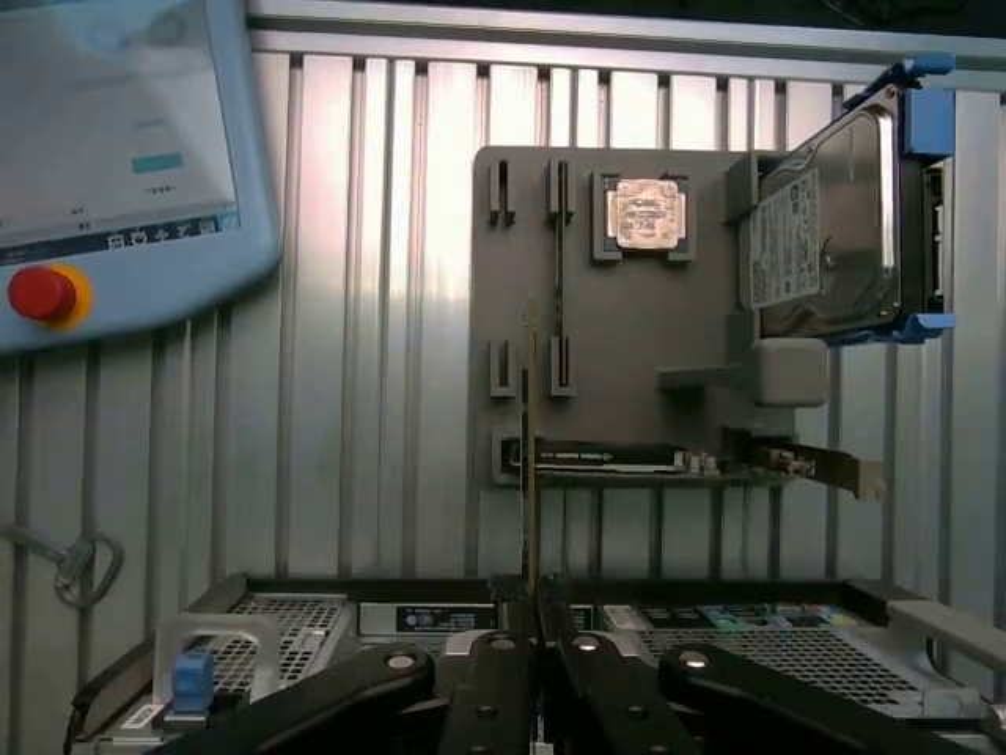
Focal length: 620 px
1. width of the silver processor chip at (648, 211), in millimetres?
47 mm.
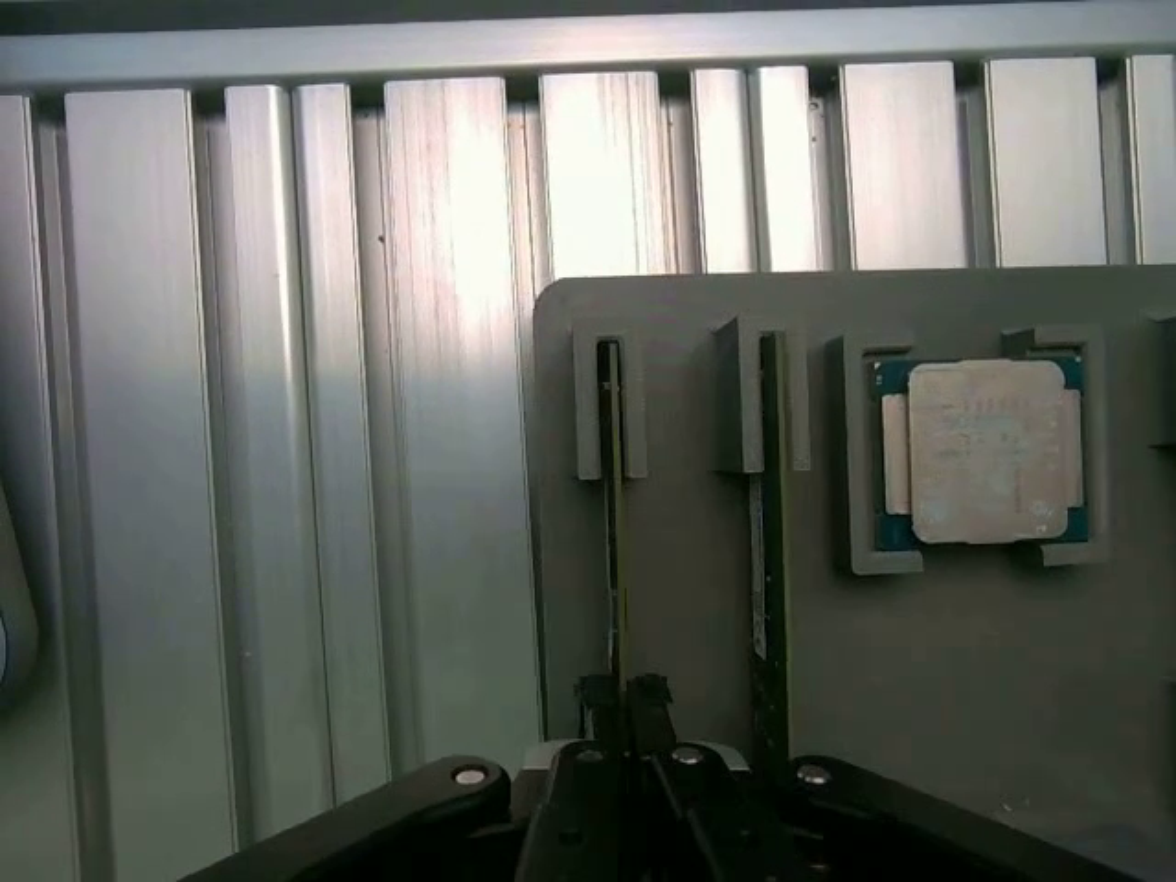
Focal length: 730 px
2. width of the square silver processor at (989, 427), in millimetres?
38 mm.
